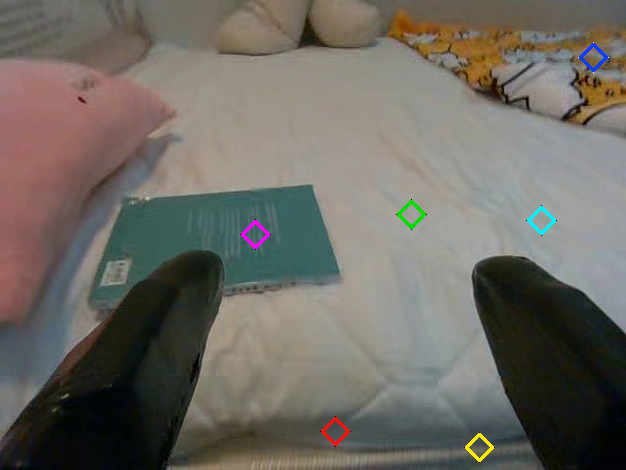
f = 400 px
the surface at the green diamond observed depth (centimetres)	45.8
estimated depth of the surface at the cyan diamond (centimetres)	44.5
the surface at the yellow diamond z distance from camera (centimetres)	32.5
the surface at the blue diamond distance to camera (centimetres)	99.0
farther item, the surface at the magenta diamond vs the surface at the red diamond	surface at the magenta diamond
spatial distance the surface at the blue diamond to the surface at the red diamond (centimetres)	113.4
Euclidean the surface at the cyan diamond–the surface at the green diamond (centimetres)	14.5
